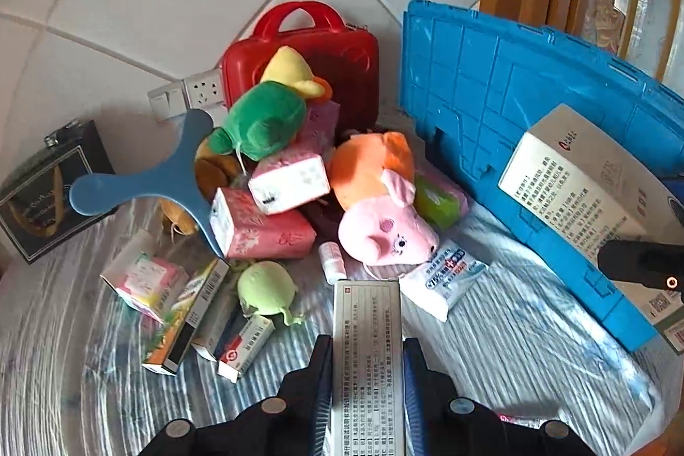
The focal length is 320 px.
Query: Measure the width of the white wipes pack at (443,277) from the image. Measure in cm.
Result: Somewhere near 6.5 cm.
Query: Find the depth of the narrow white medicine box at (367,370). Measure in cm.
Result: Its depth is about 11.4 cm.
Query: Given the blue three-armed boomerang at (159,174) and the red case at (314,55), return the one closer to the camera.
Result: That's the blue three-armed boomerang.
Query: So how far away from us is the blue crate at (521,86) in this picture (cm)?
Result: That's 28.1 cm.
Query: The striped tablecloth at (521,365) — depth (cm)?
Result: That's 33.9 cm.
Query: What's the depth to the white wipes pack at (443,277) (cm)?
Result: 39.5 cm.
